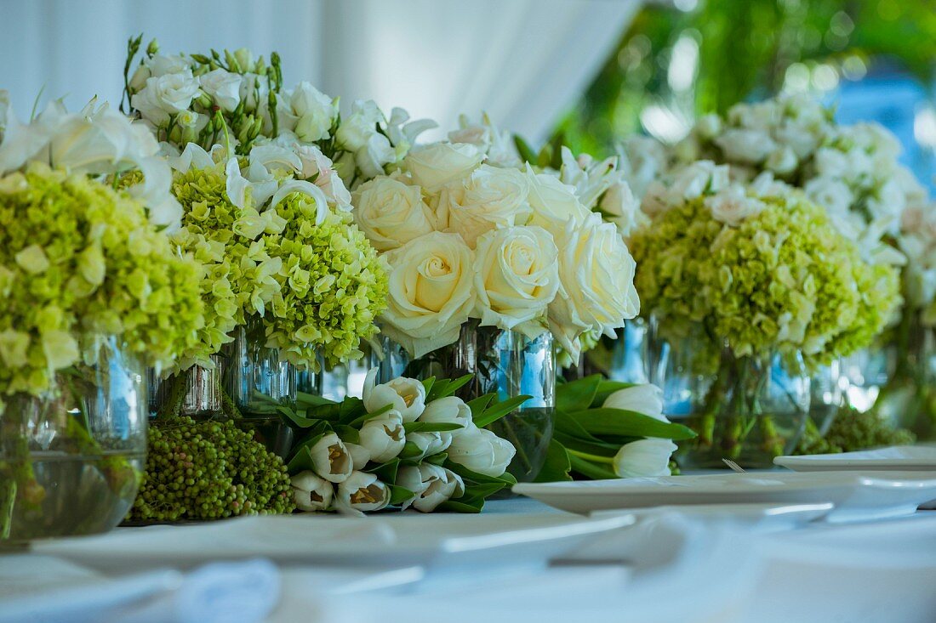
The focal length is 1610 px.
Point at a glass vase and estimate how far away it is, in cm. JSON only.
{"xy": [498, 378], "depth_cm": 108.4}
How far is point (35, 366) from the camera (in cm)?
80.2
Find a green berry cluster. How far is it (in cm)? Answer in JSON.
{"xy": [208, 473], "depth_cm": 94.9}
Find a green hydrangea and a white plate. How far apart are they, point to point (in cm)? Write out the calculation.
Green hydrangea: at (763, 280), depth ≈ 128.4 cm
White plate: at (340, 540), depth ≈ 74.3 cm
Difference across the image ≈ 32.3 cm
Depth difference = 128.4 - 74.3 = 54.1 cm
Total distance = sqrt(difference across the image^2 + depth difference^2) = sqrt(32.3^2 + 54.1^2) = 63.0 cm
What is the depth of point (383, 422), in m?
0.98
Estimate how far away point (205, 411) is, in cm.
100.7
